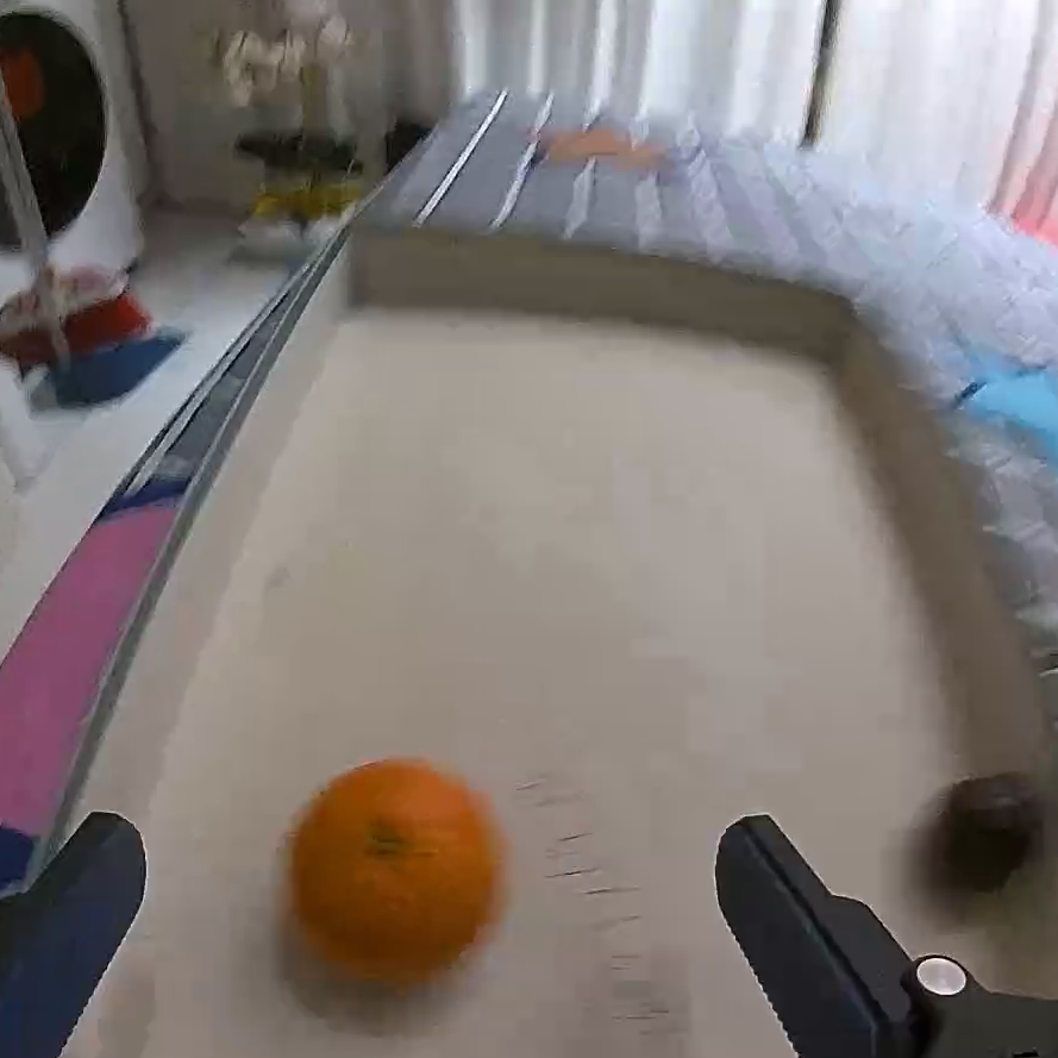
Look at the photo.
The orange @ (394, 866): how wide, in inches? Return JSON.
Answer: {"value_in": 1.4}
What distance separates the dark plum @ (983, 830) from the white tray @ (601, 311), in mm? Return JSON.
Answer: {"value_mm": 219}
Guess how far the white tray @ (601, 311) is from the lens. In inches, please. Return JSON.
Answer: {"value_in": 10.2}
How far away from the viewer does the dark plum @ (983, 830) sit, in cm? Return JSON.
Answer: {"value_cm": 12.3}
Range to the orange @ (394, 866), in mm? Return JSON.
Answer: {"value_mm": 106}
